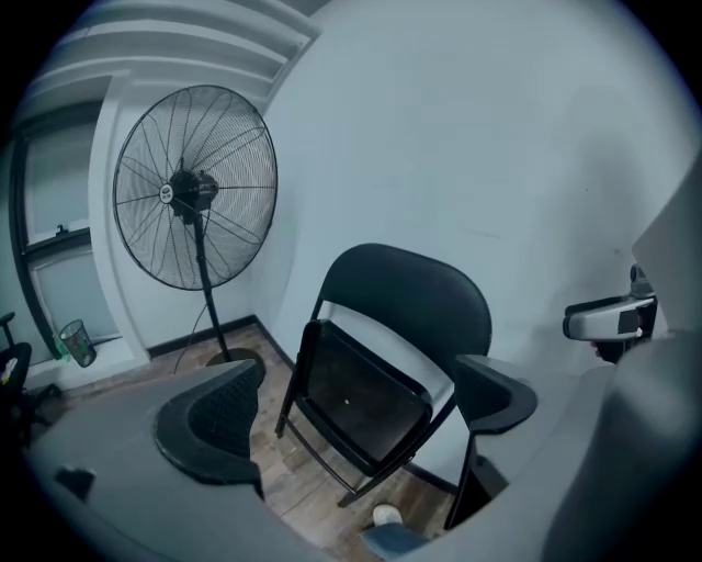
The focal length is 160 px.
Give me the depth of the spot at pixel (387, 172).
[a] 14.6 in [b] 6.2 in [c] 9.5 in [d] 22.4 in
[a]
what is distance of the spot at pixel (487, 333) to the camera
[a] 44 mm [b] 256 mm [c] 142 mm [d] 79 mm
[b]
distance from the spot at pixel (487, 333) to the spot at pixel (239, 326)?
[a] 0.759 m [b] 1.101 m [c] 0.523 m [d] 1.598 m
[d]
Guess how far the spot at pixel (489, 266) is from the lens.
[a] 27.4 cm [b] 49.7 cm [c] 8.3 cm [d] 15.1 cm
[a]
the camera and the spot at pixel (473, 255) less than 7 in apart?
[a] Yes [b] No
[b]
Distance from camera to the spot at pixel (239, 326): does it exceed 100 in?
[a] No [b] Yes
[a]
